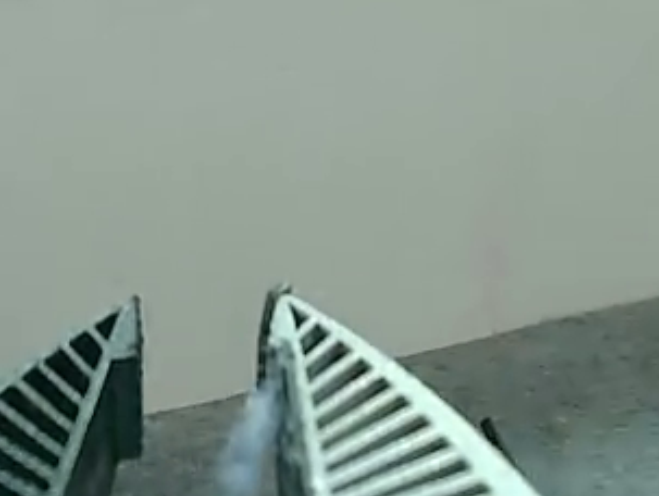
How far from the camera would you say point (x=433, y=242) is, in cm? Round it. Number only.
54
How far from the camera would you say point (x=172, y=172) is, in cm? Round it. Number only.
43
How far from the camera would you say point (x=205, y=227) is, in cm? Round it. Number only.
45
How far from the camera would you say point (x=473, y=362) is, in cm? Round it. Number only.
45
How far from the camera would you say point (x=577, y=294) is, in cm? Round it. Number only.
62
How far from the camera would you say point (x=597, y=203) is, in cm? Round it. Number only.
61
